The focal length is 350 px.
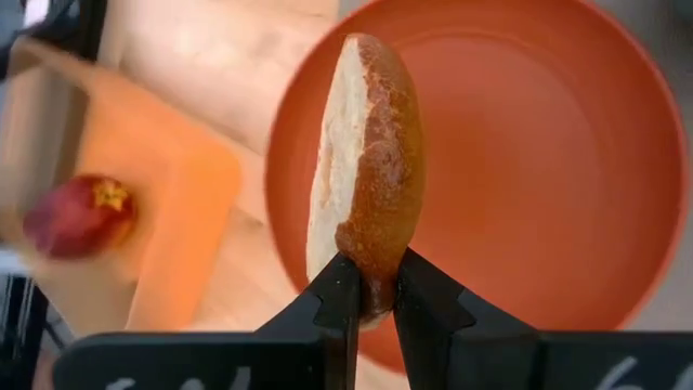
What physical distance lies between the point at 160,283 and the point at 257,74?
0.564 ft

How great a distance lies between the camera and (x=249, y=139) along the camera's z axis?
10.69 inches

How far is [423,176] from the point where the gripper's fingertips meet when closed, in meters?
0.03

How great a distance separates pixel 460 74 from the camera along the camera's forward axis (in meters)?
0.19

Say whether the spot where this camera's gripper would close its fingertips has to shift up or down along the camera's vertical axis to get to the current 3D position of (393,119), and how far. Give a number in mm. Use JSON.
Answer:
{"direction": "up", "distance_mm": 37}

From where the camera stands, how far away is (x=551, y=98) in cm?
16.6

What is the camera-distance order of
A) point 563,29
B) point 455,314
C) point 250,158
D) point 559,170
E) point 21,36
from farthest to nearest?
point 21,36
point 250,158
point 559,170
point 563,29
point 455,314

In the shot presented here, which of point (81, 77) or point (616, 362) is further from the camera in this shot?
point (81, 77)

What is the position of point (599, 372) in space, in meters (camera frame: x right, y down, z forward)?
(0.027, 0.018, 0.036)

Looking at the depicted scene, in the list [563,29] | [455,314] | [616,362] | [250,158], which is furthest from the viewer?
[250,158]

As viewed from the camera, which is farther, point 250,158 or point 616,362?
point 250,158

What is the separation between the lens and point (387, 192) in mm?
86

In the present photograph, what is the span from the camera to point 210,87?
29.1 cm

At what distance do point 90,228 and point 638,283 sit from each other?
374 millimetres

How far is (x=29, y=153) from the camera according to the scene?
0.36 metres

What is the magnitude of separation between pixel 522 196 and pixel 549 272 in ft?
0.13

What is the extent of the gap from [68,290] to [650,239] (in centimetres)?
40.7

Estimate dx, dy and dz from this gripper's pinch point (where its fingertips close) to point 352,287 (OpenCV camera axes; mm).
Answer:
(-9, 1, -34)

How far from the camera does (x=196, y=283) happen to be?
0.29m

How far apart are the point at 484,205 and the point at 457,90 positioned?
6.3 cm

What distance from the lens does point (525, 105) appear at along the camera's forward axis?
174 millimetres

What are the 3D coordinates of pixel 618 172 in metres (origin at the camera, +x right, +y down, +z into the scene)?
(0.116, -0.010, 0.146)

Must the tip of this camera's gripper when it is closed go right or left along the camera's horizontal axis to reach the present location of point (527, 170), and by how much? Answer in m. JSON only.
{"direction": "right", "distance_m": 0.082}

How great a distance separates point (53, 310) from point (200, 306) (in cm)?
30.5

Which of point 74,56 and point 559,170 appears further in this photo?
point 74,56

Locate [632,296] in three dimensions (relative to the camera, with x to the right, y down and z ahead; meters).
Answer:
(0.113, 0.038, 0.135)

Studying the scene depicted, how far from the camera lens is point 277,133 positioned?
0.22 m
